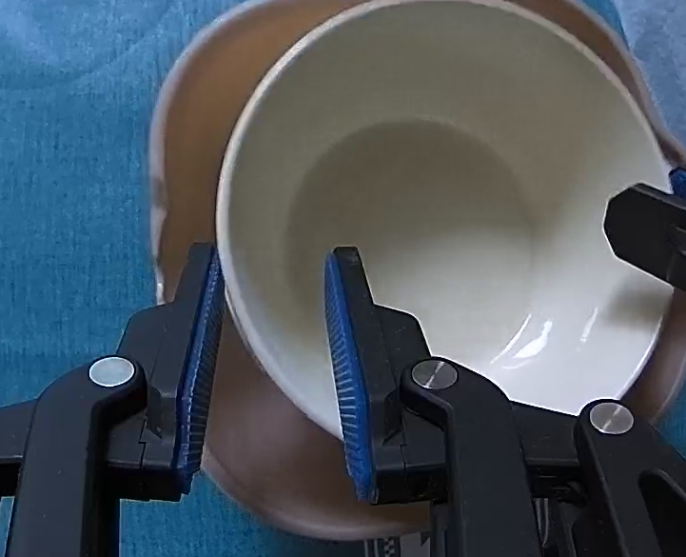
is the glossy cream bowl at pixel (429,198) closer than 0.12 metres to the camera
No.
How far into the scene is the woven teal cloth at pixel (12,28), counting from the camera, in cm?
About 19.6 centimetres from the camera.
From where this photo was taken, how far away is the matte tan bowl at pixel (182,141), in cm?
Depth: 13.9 centimetres.
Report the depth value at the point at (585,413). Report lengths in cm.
I'd say 7.6 centimetres.
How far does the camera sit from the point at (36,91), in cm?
It's about 19.6 centimetres away.
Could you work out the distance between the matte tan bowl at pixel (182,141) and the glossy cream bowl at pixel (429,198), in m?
It comes to 0.066 metres.
